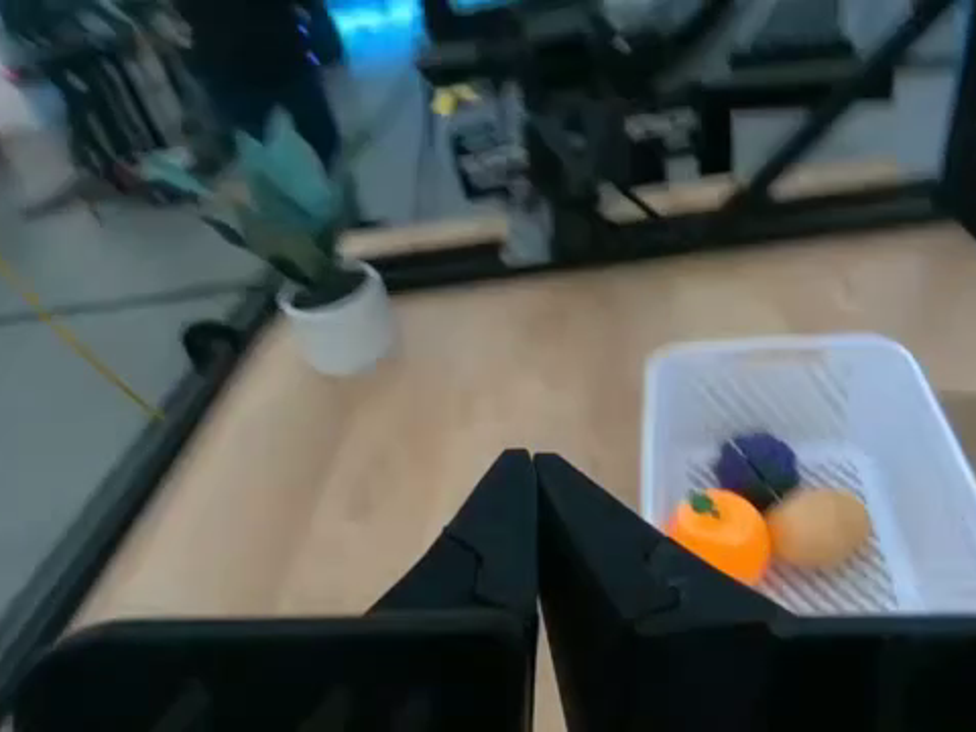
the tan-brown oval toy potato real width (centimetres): 5
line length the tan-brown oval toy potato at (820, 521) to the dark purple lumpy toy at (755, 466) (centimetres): 5
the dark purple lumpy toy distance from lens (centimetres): 39
